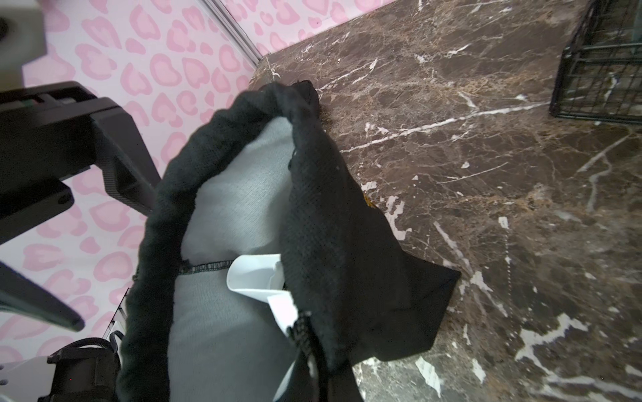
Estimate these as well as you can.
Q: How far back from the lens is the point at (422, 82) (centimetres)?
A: roughly 32.7 cm
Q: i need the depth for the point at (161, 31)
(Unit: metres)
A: roughly 0.563 m
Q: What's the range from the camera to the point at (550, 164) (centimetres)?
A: roughly 21.0 cm
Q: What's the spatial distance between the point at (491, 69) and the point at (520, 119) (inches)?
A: roughly 3.2 in
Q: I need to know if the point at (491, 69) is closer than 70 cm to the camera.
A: yes
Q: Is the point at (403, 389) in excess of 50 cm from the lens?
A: no
